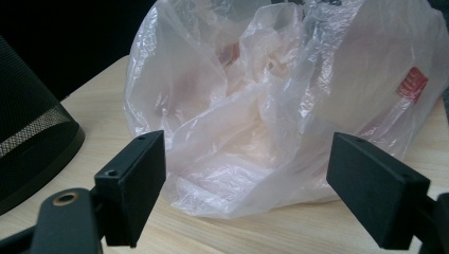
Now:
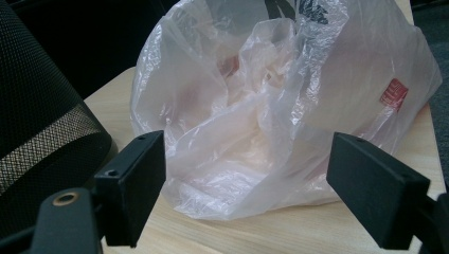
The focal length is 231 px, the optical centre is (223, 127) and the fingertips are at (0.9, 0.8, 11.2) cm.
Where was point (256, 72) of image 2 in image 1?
[258, 61]
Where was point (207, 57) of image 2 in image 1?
[205, 44]
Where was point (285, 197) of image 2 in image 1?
[290, 194]
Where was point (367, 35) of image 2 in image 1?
[386, 18]
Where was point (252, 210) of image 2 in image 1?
[255, 207]
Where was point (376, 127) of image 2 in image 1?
[391, 120]
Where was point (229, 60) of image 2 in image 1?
[228, 48]
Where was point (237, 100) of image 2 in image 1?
[237, 89]
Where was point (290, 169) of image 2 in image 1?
[297, 165]
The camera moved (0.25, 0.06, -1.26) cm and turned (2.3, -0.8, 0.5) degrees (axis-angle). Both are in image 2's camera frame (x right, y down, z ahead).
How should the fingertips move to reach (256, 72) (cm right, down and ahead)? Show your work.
In image 1: (258, 61)
Lens distortion: small
With the camera's turn undone = (258, 61) rotated by (-2.3, 0.8, -0.5) degrees = (260, 70)
Shift in x = 260 - 256 = 4 px, too small to triangulate
Estimated depth ~ 28.5 cm
Right of the camera = (x - centre x) * depth / focal length = (256 - 223) * 28.5 / 231 = 4.1 cm
Down from the camera = (y - centre y) * depth / focal length = (72 - 127) * 28.5 / 231 = -6.8 cm
From the fingertips = (right, down, depth) - fingertips = (4.1, -6.8, 28.5) - (0.9, 0.8, 11.2) = (3.2, -7.6, 17.3) cm
If I closed now, would that point be between the fingertips? no
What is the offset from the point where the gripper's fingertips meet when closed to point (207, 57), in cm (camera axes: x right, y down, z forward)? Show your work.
In image 1: (205, 44)
Lens distortion: small
With the camera's turn undone = (205, 44) rotated by (-2.3, 0.8, -0.5) degrees = (208, 55)
Shift in y = 55 - 57 = -2 px, too small to triangulate
Estimated depth ~ 30.5 cm
Right of the camera = (x - centre x) * depth / focal length = (207 - 223) * 30.5 / 231 = -2.1 cm
Down from the camera = (y - centre y) * depth / focal length = (57 - 127) * 30.5 / 231 = -9.2 cm
From the fingertips = (right, down, depth) - fingertips = (-2.1, -9.2, 30.5) - (0.9, 0.8, 11.2) = (-3.0, -10.0, 19.3) cm
If I closed now, would that point be between the fingertips? no
